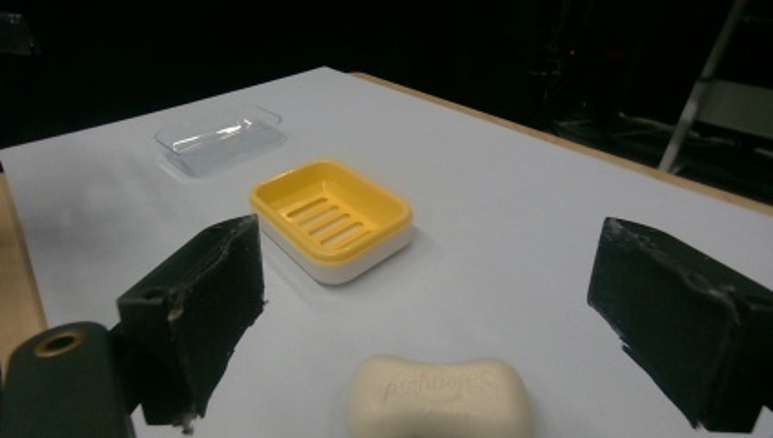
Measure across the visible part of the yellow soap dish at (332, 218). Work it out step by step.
Actual size ≈ 9.6 cm
Edge pixels: (280, 248), (378, 186)
Size in the image = √((378 − 280)² + (248 − 186)²) = 116 px
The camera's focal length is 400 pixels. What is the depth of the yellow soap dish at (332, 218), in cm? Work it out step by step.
Depth = focal length × actual size / size in the image = 400 × 9.6 / 116 = 33.1 cm
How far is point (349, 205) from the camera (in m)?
0.36
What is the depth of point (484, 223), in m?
0.36
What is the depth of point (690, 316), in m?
0.07
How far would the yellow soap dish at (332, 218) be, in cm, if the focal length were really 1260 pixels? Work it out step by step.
Depth = focal length × actual size / size in the image = 1260 × 9.6 / 116 = 104.3 cm
